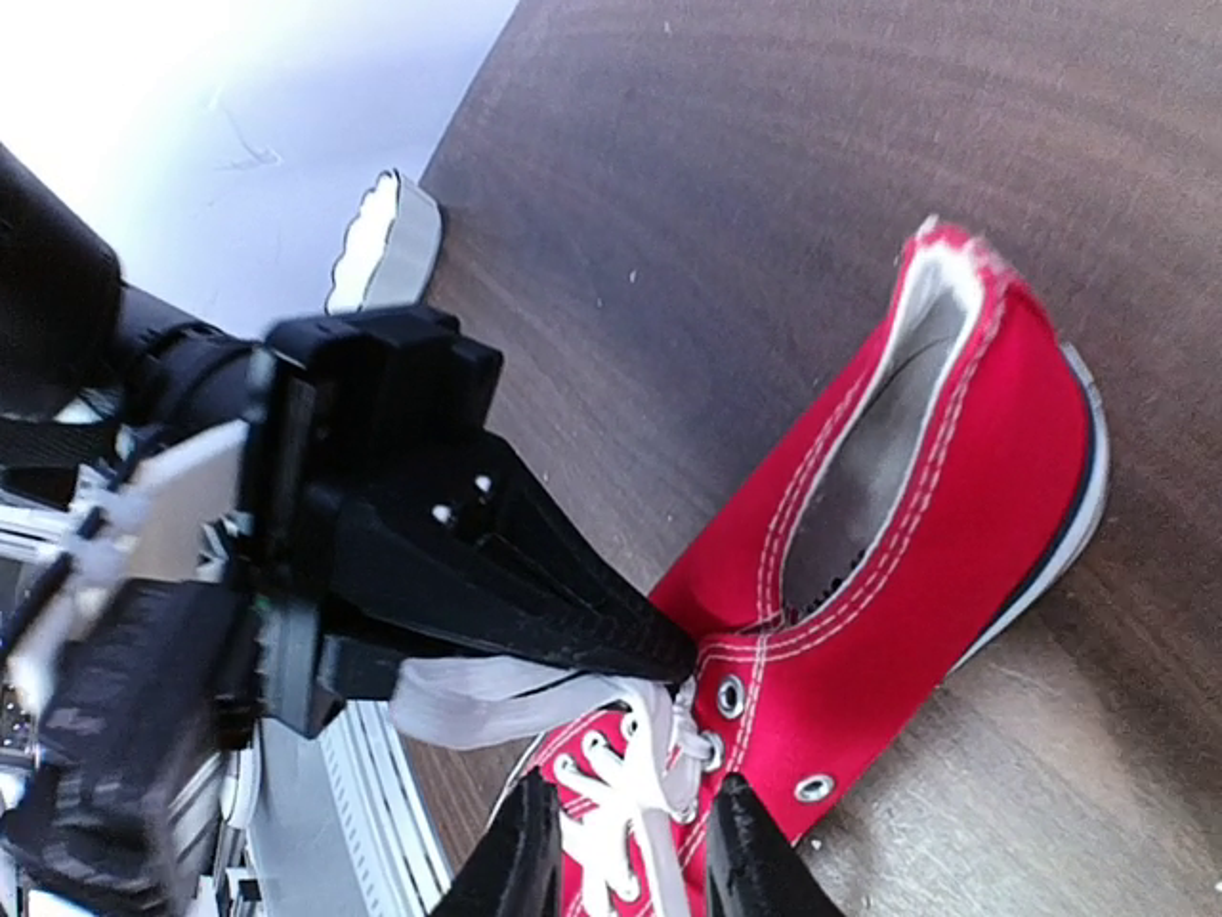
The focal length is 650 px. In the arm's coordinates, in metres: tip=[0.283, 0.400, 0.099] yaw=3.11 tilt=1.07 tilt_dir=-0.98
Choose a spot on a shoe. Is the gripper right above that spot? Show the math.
Shoe: at (927, 501)
Where the gripper would land: (631, 801)
Offset right in the picture ≈ 0.042 m
Offset up in the picture ≈ 0.045 m
Picture right, in the arm's axes = (cos(yaw), sin(yaw)) = (cos(3.11), sin(3.11)) = (-1.000, 0.032)
Picture up, in the arm's axes = (-sin(yaw), cos(yaw)) = (-0.032, -1.000)
Move = offset right × picture right + offset up × picture up = 0.042 × (-1.000, 0.032) + 0.045 × (-0.032, -1.000) = (-0.043, -0.044) m
Goal = tip + move = (0.283, 0.400) + (-0.043, -0.044) = (0.240, 0.356) m
Distance to move = √((-0.043)² + (-0.044)²) = 0.062 m
Lined up (within 0.02 m)? 0.062 ≥ 0.02, so no
